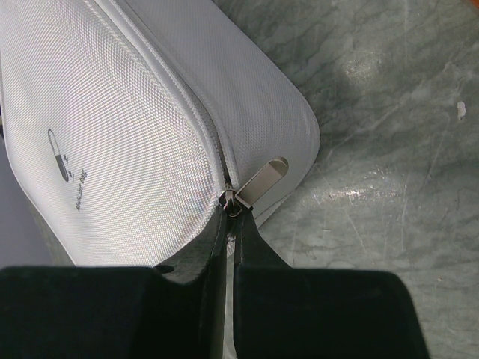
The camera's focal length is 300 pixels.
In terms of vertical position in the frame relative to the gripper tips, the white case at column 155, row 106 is further up.
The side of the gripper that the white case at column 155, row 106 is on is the left.
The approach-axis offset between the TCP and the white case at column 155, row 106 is 3 cm.
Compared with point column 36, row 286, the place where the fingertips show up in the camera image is higher.
